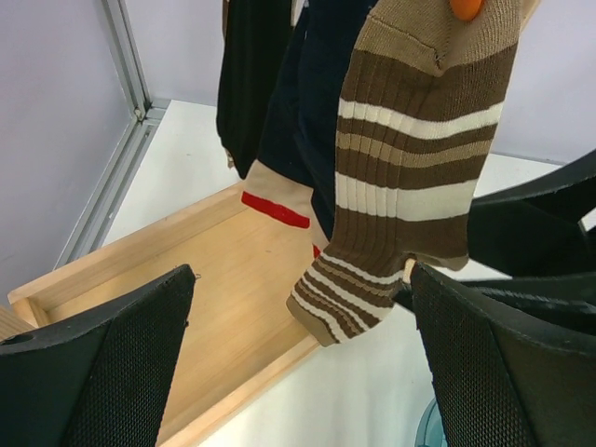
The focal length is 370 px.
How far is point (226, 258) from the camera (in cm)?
48.8
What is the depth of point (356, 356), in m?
0.443
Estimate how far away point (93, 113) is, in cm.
54.7
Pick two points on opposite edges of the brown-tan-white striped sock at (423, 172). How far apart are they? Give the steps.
True span ≈ 7.2 cm
Edges: (336, 150), (474, 186)
Apparent span = √((474 − 336)² + (186 − 150)²) = 143 px
